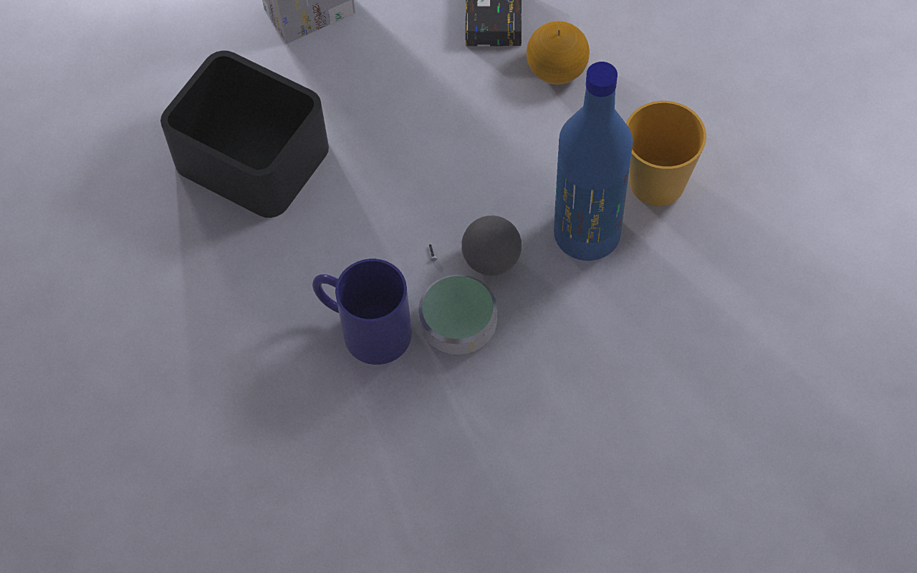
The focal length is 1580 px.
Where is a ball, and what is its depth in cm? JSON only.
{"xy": [491, 245], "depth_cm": 171.6}
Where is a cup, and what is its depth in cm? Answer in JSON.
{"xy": [663, 145], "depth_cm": 181.1}
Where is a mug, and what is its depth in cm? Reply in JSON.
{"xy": [370, 300], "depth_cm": 174.0}
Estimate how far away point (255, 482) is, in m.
1.659
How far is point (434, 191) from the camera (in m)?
1.824
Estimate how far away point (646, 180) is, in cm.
175.4
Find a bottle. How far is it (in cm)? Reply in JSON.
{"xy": [592, 171], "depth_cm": 161.3}
